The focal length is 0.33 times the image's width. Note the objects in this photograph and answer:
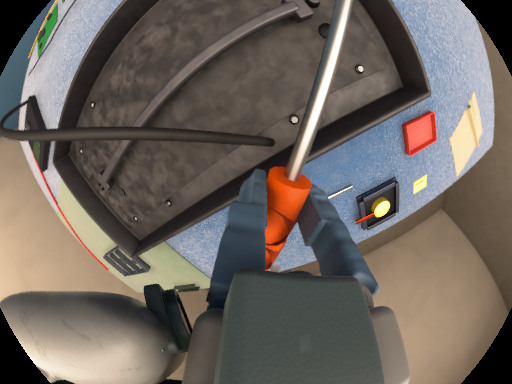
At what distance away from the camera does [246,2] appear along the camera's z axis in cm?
16.3

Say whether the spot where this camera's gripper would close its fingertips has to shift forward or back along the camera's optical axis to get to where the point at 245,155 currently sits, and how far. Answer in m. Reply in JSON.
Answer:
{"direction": "forward", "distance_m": 0.188}

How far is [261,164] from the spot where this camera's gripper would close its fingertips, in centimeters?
19.6

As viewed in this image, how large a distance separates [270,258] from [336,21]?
20.0 cm

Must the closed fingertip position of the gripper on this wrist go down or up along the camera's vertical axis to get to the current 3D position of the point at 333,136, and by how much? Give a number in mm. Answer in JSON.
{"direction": "up", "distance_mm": 86}

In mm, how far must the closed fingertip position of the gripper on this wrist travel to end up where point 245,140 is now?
143

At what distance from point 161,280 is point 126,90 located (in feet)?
2.79

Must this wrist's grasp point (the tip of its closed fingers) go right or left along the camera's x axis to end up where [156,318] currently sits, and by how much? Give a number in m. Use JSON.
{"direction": "left", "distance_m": 0.031}

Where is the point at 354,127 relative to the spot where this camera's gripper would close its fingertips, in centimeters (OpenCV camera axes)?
(15.3, -9.9, 7.6)

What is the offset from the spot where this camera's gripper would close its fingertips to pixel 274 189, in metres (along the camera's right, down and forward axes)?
(0.007, 0.003, -0.033)

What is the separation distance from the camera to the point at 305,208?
0.13 metres

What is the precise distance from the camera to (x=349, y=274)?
73mm

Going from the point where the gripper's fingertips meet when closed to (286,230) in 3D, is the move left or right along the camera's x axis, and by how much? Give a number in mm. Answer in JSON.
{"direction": "right", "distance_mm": 19}

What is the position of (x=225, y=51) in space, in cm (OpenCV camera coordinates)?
(-4.9, -22.6, 20.3)

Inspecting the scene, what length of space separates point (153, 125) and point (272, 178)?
12.56 inches

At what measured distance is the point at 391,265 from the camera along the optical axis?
1.33m

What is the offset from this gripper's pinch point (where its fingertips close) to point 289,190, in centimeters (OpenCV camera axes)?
(1.7, 0.4, -3.9)

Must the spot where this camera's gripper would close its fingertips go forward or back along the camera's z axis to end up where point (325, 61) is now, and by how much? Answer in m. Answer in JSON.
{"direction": "back", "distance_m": 0.074}

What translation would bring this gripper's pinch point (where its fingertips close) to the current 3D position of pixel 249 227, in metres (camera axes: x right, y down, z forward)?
(-0.009, 0.022, -0.071)

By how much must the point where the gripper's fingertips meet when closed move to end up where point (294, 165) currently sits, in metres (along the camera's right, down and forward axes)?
(0.021, -0.014, -0.037)
